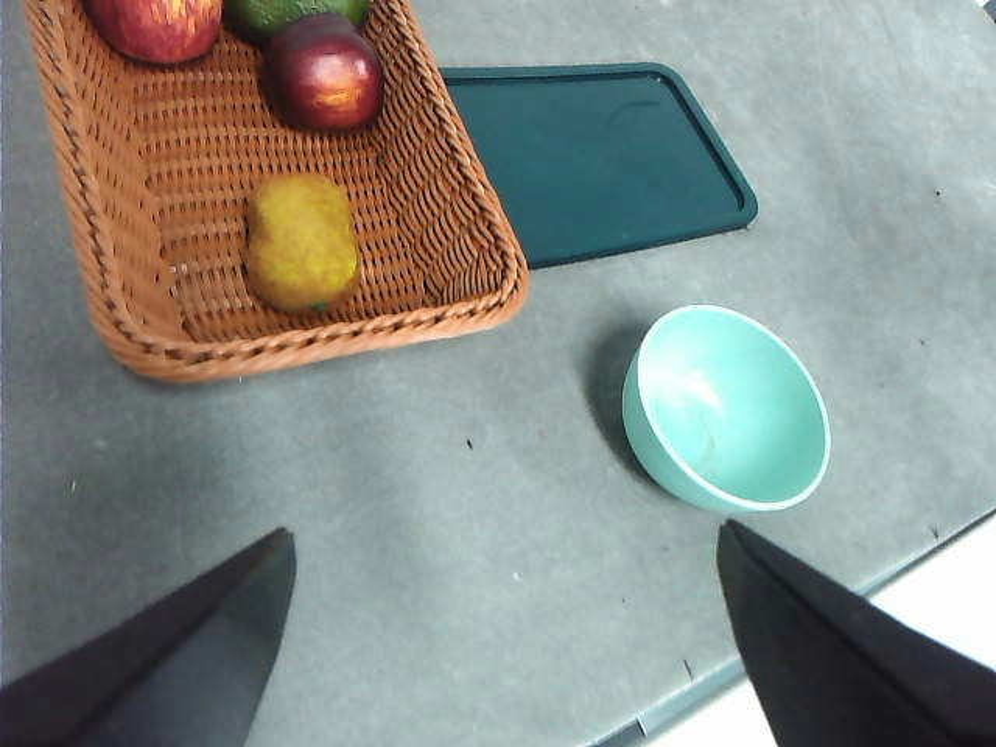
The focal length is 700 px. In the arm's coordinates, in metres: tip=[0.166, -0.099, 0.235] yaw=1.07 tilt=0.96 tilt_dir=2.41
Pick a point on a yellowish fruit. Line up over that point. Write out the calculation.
Yellowish fruit: pixel (299, 243)
Spot straight below the gripper: (351, 711)
Error right in the picture ≈ -0.055 m
Error up in the picture ≈ 0.189 m
Picture right, in the arm's axes = (cos(yaw), sin(yaw)) = (cos(1.07), sin(1.07)) = (0.480, 0.877)
Picture up, in the arm's axes = (-sin(yaw), cos(yaw)) = (-0.877, 0.480)
Move = error right * picture right + error up * picture up = -0.055 * (0.480, 0.877) + 0.189 * (-0.877, 0.480) = (-0.192, 0.042) m
Target = tip + move = (0.166, -0.099) + (-0.192, 0.042) = (-0.026, -0.057) m
Distance to move = sqrt((-0.192)^2 + 0.042^2) = 0.197 m
Lined up already (within 0.02 m)? 0.197 >= 0.02, so no
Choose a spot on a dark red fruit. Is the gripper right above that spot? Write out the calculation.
Dark red fruit: pixel (324, 73)
Spot straight below the gripper: (351, 711)
Error right in the picture ≈ -0.059 m
Error up in the picture ≈ 0.298 m
Picture right, in the arm's axes = (cos(yaw), sin(yaw)) = (cos(1.07), sin(1.07)) = (0.480, 0.877)
Picture up, in the arm's axes = (-sin(yaw), cos(yaw)) = (-0.877, 0.480)
Move = error right * picture right + error up * picture up = -0.059 * (0.480, 0.877) + 0.298 * (-0.877, 0.480) = (-0.290, 0.091) m
Target = tip + move = (0.166, -0.099) + (-0.290, 0.091) = (-0.124, -0.008) m
Distance to move = sqrt((-0.290)^2 + 0.091^2) = 0.304 m
Lined up (within 0.02 m)? 0.304 >= 0.02, so no
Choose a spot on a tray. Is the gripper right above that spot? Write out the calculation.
Tray: pixel (599, 156)
Spot straight below the gripper: (351, 711)
Error right in the picture ≈ 0.133 m
Error up in the picture ≈ 0.371 m
Picture right, in the arm's axes = (cos(yaw), sin(yaw)) = (cos(1.07), sin(1.07)) = (0.480, 0.877)
Picture up, in the arm's axes = (-sin(yaw), cos(yaw)) = (-0.877, 0.480)
Move = error right * picture right + error up * picture up = 0.133 * (0.480, 0.877) + 0.371 * (-0.877, 0.480) = (-0.262, 0.295) m
Target = tip + move = (0.166, -0.099) + (-0.262, 0.295) = (-0.096, 0.196) m
Distance to move = sqrt((-0.262)^2 + 0.295^2) = 0.395 m
Lined up (within 0.02 m)? 0.395 >= 0.02, so no
